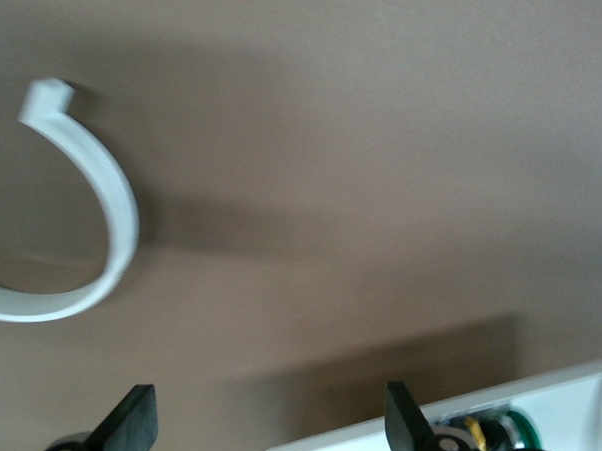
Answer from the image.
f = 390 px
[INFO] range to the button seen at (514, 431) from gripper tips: 9.7 inches
